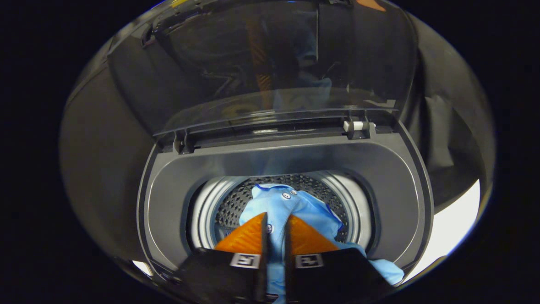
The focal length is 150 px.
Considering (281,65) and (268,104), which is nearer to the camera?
(281,65)

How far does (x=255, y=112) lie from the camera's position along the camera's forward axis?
19.0 centimetres

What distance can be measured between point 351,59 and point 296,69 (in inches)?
2.46

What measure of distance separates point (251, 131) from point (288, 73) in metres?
0.108

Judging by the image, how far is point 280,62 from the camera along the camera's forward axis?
5.02 inches

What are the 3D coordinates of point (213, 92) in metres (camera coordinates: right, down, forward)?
(-0.070, -0.082, 0.160)

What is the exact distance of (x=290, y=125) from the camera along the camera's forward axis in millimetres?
202

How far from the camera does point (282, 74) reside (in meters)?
0.141

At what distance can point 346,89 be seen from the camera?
0.477 ft

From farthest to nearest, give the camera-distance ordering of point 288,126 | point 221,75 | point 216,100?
point 288,126 → point 216,100 → point 221,75

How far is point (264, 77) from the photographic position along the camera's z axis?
14.4cm

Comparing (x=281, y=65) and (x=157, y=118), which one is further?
(x=157, y=118)

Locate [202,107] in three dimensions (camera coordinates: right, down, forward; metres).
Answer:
(-0.092, -0.068, 0.179)

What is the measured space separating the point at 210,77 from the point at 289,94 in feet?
0.308

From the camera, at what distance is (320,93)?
0.158m

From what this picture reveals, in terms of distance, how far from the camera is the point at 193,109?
18.1 centimetres

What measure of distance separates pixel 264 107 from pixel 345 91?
10.3 centimetres
